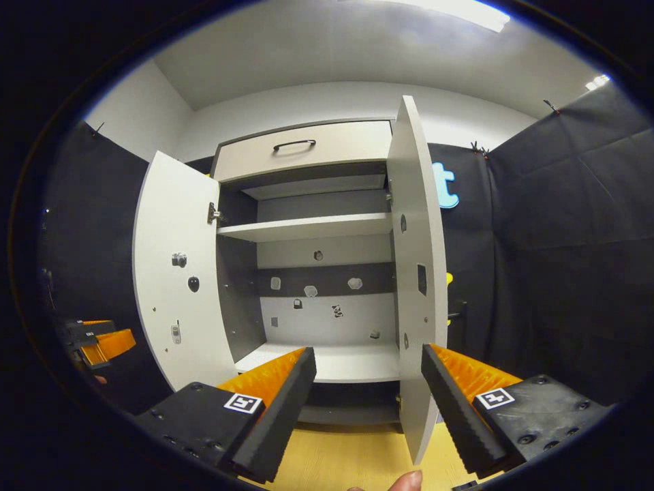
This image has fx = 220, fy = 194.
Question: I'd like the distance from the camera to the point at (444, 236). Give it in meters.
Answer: 0.956 m

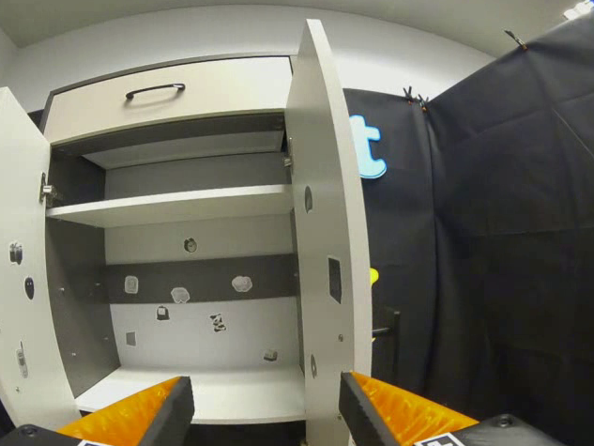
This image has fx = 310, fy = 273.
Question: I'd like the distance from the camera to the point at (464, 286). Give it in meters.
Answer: 0.983 m

